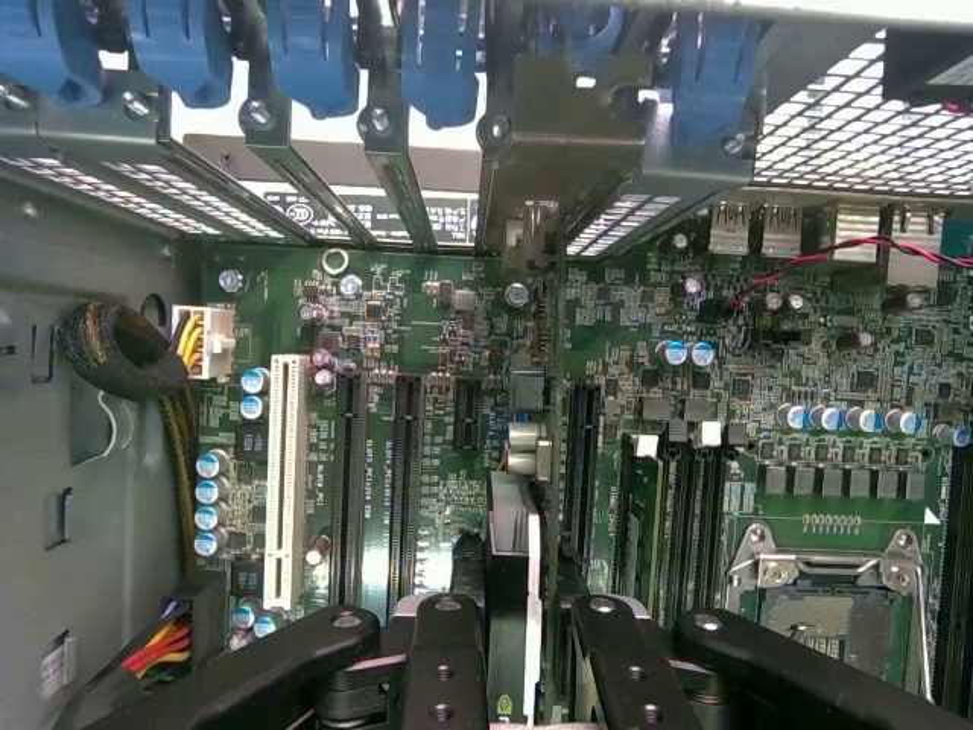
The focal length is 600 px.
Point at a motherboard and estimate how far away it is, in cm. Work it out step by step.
Location: (751, 457)
Edges: (202, 419), (953, 468)
Apparent span = sqrt((953 - 202)^2 + (468 - 419)^2) = 753 px
True span: about 27.4 cm
Depth = focal length * true span / apparent span = 600 * 27.4 / 753 = 21.8 cm
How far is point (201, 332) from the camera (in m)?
0.187
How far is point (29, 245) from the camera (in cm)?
13.7
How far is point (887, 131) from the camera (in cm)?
13.0
